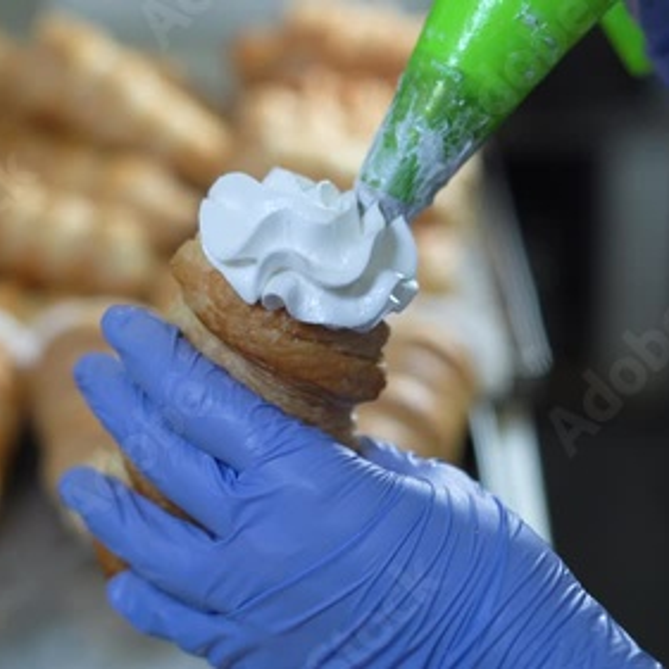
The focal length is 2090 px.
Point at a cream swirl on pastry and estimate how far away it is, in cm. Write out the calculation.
Pixel: (308, 251)
Edge pixels: (201, 210), (415, 291)
Size in the image = √((415 − 201)² + (291 − 210)²) = 229 px
Real size ≈ 5.4 cm
Distance = focal length × real size / size in the image = 2090 × 5.4 / 229 = 49.3 cm
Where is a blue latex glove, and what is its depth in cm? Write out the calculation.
Pixel: (310, 536)
Edge pixels: (82, 389), (653, 665)
Size in the image = √((653 − 82)² + (665 − 389)²) = 634 px
Real size ≈ 15.2 cm
Distance = focal length × real size / size in the image = 2090 × 15.2 / 634 = 50.1 cm
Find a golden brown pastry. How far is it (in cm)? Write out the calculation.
Pixel: (270, 360)
Edge pixels: (167, 315), (382, 379)
Size in the image = √((382 − 167)² + (379 − 315)²) = 224 px
Real size ≈ 5.4 cm
Distance = focal length × real size / size in the image = 2090 × 5.4 / 224 = 50.4 cm
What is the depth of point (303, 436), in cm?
49.8
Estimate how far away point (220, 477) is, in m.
0.50
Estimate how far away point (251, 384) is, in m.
0.51
